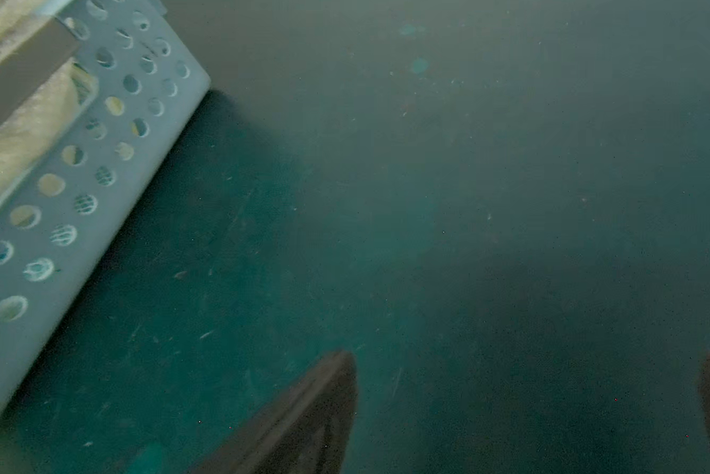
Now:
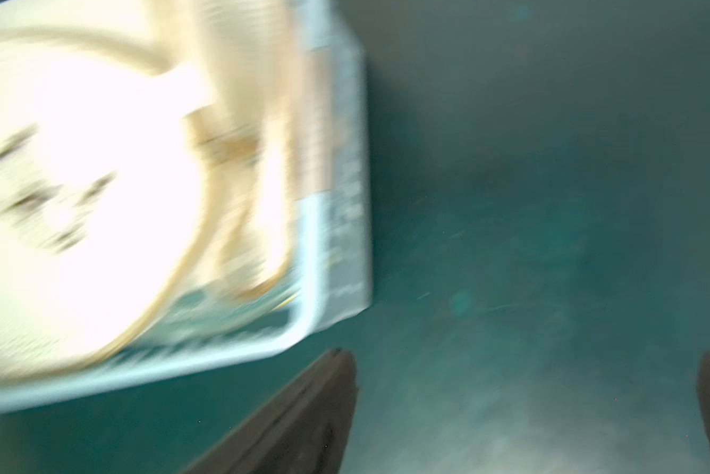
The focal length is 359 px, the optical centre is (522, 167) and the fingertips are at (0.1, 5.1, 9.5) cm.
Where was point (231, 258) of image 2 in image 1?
out of view
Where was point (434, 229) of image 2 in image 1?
[177, 320]
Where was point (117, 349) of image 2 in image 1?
out of view
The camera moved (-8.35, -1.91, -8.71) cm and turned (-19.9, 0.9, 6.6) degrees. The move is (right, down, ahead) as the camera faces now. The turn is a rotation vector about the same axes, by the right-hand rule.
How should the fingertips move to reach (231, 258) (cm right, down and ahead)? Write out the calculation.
Match in image 1: out of view, so can't triangulate
Depth by eye ≈ 19.2 cm
Right of the camera ≈ -15.7 cm
Down from the camera ≈ 4.6 cm
Offset = (right, down, depth) − fingertips = (-15.7, 4.6, 19.2) − (0.1, 5.1, 9.5) = (-15.8, -0.5, 9.7) cm
Between the fingers? no
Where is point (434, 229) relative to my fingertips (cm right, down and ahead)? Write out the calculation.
Match in image 1: (177, 320)
Lens distortion: small
Without the rotation = (177, 320) rotated by (19.9, -0.9, -6.6) degrees = (211, 223)
Shift in x = 211 − 434 = -223 px
Pixels from centre = 211 − 522 = -311 px
Depth = (focal length × move right − pixels from centre × move ahead) / shift = (359 × (-8.35) − (-311) × (-8.71)) / (-223) = (-2997.65 − 2708.81) / (-223) = -5706.46 / (-223) = 25.6 cm
Right of the camera ≈ -6.3 cm
Down from the camera ≈ 4.1 cm
Offset = (right, down, depth) − fingertips = (-6.3, 4.1, 25.6) − (0.1, 5.1, 9.5) = (-6.4, -1.0, 16.1) cm
Between the fingers? no
